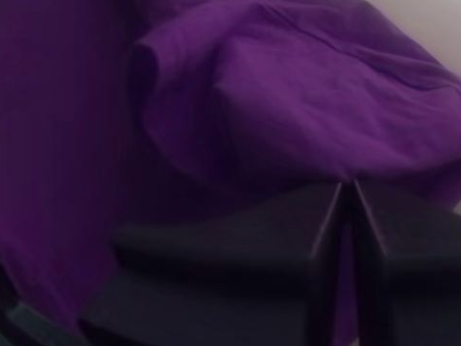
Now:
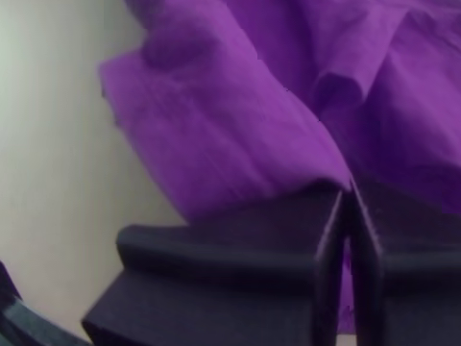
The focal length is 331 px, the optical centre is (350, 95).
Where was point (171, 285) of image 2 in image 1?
on the gripper
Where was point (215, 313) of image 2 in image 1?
on the gripper
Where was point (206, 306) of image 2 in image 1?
on the gripper
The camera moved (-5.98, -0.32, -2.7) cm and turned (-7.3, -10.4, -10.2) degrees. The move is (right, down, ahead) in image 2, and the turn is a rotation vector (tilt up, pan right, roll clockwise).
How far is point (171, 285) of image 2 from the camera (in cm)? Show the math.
Same point in image 1: it moves with the camera, so can't triangulate
Estimated depth ≈ 3.5 cm
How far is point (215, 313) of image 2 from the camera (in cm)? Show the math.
Same point in image 1: it moves with the camera, so can't triangulate
Estimated depth ≈ 3.3 cm
